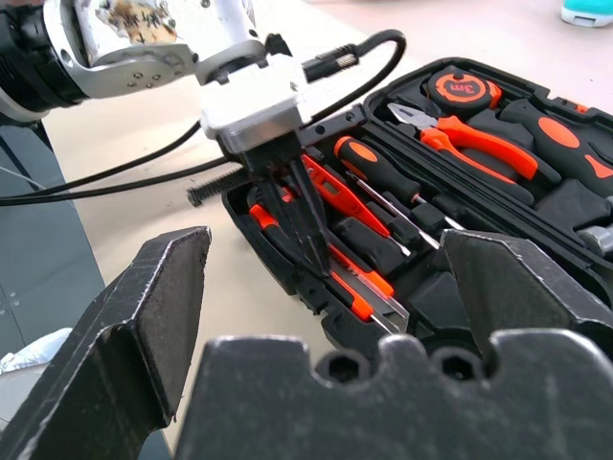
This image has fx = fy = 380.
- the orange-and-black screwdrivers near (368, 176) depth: 29.7 cm
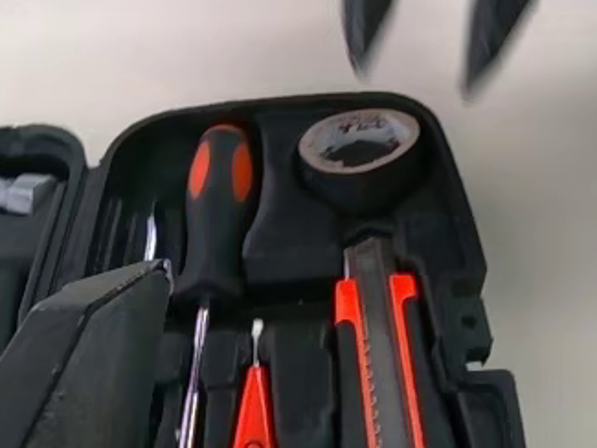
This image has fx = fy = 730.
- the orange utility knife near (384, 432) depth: 20.9 cm
